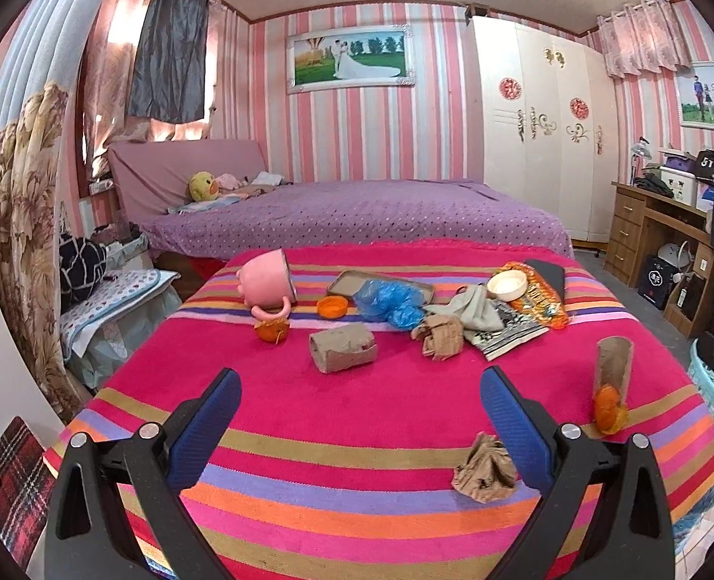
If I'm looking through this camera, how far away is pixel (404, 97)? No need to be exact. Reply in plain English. About 2.5 m from the camera.
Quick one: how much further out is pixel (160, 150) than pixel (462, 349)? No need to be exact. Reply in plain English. Just about 1.1 m.
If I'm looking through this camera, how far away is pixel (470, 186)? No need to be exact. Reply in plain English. Estimated at 2.0 m.
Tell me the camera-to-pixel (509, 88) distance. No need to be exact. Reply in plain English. That's 1.8 m.
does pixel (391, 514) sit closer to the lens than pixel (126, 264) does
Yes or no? Yes
